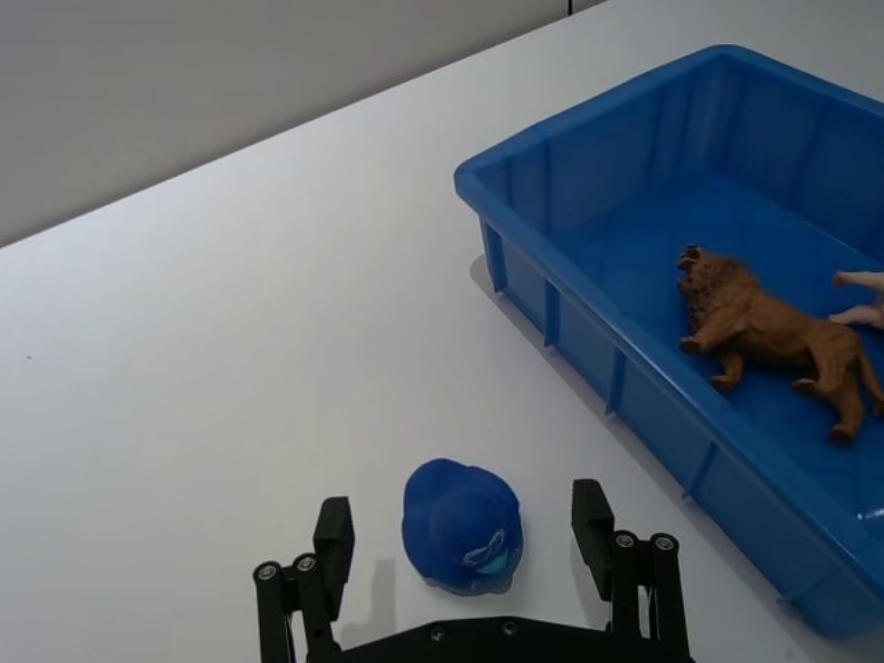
<question>How far should the jaws open to grab the blue cap located at x=462, y=525, in cm? A rough figure will do. Answer in JSON.</question>
<answer>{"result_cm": 4}</answer>
<question>Which of the brown doll located at x=741, y=323 and the blue cap located at x=462, y=525 is at the greater distance from the camera? Answer in JSON.</question>
<answer>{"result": "brown doll"}</answer>
